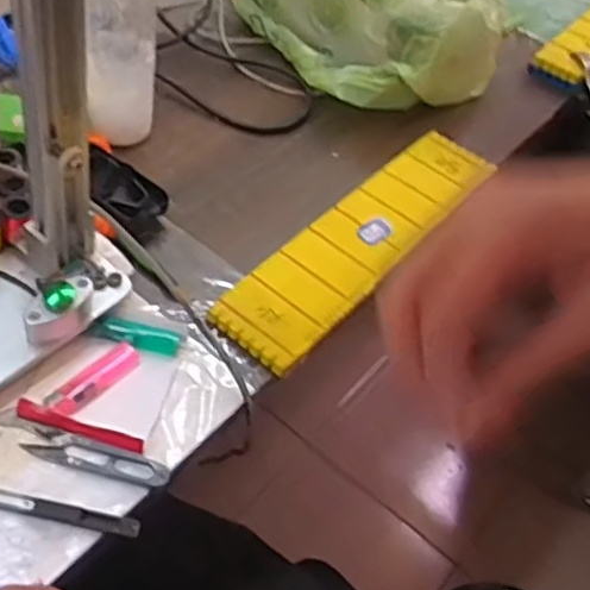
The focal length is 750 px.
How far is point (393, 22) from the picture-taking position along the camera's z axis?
0.754 m

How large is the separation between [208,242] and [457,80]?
1.126 feet

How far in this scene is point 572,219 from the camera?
10.08 inches

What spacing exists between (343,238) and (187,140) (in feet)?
0.625

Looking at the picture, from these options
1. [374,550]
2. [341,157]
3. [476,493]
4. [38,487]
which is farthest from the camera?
[476,493]

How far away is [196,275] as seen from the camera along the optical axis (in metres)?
0.629

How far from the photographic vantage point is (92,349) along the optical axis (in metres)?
0.556

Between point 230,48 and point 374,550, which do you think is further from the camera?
point 374,550

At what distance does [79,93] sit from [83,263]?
0.502 ft

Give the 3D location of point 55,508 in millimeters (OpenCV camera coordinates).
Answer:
(-155, 138, 470)

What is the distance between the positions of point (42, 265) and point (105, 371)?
103 mm

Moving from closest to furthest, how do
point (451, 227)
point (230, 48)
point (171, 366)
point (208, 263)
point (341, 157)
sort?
point (451, 227), point (171, 366), point (208, 263), point (341, 157), point (230, 48)

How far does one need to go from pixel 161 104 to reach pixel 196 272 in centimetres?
23.3

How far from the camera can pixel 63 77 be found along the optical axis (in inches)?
17.91

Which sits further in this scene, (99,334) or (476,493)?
(476,493)

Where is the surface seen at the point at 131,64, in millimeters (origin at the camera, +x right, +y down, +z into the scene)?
(-152, -213, 671)

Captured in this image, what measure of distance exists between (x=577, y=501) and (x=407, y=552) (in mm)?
341

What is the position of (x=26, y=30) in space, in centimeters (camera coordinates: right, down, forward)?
(-15.7, -15.5, 41.8)

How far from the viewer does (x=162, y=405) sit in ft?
1.757

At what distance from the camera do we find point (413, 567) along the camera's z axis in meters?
1.109

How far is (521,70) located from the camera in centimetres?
87.3

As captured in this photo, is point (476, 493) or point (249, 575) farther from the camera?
point (476, 493)

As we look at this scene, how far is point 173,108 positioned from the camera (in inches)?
30.02
